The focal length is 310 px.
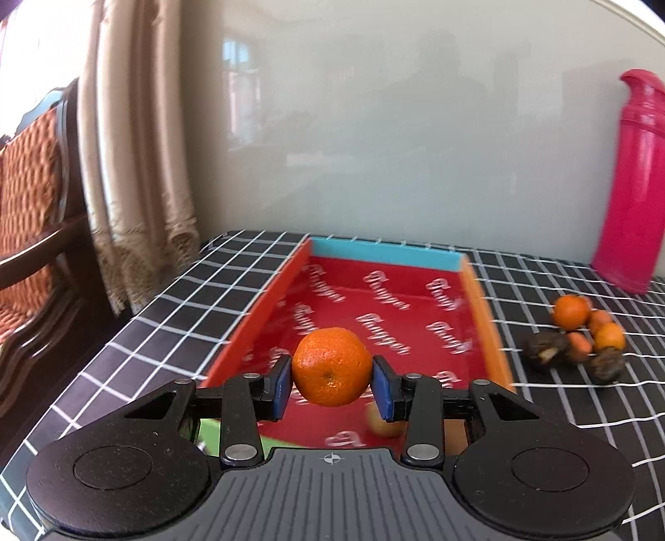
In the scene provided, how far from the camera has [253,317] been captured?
0.21m

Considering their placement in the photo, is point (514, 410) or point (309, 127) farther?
point (309, 127)

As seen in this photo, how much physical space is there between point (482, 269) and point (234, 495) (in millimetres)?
437

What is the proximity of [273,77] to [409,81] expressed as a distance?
0.23 m

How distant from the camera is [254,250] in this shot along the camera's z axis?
451 mm

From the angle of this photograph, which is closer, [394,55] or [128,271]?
[394,55]

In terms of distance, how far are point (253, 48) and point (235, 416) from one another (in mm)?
581

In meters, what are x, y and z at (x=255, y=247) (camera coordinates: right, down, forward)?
(-0.118, -0.060, 0.464)

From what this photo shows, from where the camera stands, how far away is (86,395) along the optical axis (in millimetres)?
194

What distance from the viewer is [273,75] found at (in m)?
0.44

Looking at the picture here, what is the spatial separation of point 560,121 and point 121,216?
0.77 metres

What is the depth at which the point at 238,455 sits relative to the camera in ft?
0.19

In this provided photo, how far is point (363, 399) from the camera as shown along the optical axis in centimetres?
21.5

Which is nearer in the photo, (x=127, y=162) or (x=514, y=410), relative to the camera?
(x=514, y=410)

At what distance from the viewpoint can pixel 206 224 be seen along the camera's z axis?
0.60 meters

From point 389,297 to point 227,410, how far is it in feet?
0.91

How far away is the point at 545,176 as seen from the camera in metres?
0.42

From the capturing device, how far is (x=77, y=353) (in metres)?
0.49

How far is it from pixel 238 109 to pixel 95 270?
17.72 inches

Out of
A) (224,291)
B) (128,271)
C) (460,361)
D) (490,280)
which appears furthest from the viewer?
(128,271)

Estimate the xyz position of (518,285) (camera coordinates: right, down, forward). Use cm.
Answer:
(25.5, -0.2, 36.9)

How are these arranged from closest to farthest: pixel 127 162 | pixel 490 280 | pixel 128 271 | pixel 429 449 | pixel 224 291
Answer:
pixel 429 449 → pixel 224 291 → pixel 490 280 → pixel 127 162 → pixel 128 271

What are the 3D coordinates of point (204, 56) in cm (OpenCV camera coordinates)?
(-24.3, -43.8, 43.1)
